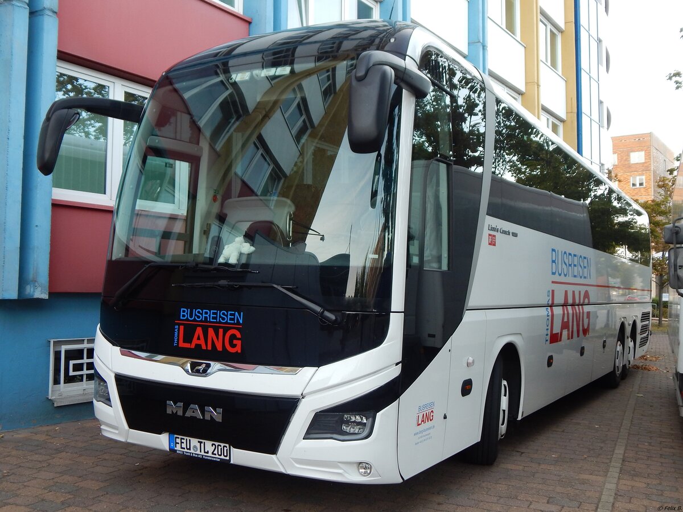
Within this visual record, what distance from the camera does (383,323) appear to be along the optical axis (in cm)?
433

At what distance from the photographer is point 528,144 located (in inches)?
285

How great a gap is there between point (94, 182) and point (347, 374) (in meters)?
5.27

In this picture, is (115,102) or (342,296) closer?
(342,296)

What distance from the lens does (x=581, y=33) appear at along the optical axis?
2734 centimetres

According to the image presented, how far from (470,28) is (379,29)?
47.5 ft

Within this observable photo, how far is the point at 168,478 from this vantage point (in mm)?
5570

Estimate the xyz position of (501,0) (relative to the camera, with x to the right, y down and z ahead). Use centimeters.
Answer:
(468, -748, 2075)

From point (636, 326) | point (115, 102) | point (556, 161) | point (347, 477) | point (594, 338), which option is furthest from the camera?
point (636, 326)

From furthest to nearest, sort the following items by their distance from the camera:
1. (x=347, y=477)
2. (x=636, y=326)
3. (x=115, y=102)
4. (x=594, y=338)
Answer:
1. (x=636, y=326)
2. (x=594, y=338)
3. (x=115, y=102)
4. (x=347, y=477)

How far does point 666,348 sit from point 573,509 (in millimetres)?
18374

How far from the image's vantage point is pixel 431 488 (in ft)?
18.1

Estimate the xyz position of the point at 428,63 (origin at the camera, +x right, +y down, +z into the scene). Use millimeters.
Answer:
(613, -1360, 4996)

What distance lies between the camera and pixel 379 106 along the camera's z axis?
383cm

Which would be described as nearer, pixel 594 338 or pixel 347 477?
pixel 347 477

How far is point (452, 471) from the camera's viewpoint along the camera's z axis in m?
6.07

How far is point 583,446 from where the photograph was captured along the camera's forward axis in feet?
24.1

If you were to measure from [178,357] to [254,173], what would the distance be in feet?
4.32

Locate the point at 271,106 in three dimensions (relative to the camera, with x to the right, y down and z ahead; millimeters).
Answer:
(-474, -1011, 4773)

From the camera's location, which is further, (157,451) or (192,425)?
(157,451)

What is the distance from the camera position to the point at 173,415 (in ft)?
15.3

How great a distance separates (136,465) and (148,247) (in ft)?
6.90

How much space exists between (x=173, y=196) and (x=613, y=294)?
8140 mm
